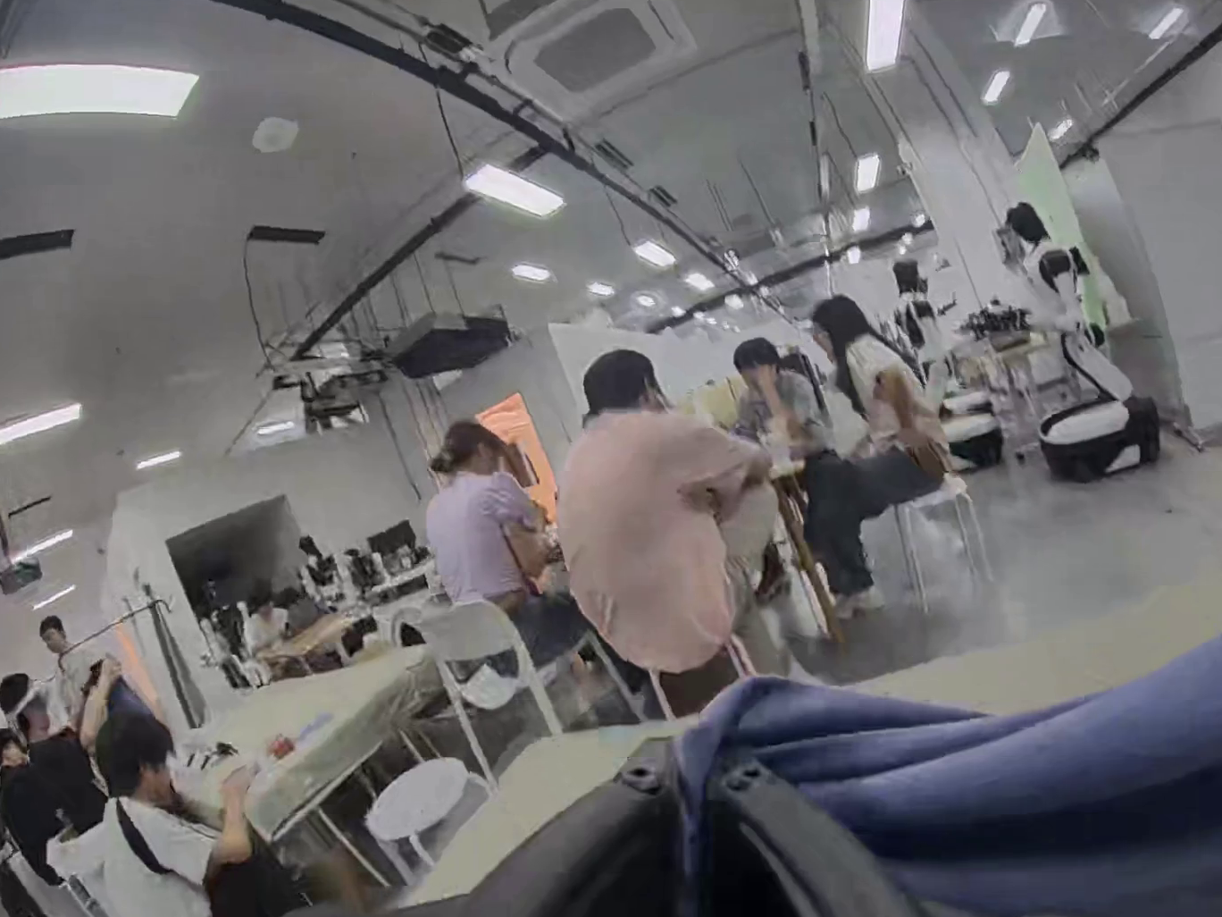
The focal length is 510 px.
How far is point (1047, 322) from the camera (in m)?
1.990
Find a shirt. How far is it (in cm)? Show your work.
Position in the image: (645, 559)
Edge pixels: (626, 658), (672, 411)
Size in the image = √((672 − 626)² + (658 − 411)²) = 251 px
True size ≈ 63.4 cm
Depth = focal length × true size / size in the image = 510 × 63.4 / 251 = 128.8 cm
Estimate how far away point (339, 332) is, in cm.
575.8
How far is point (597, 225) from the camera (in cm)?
652.9
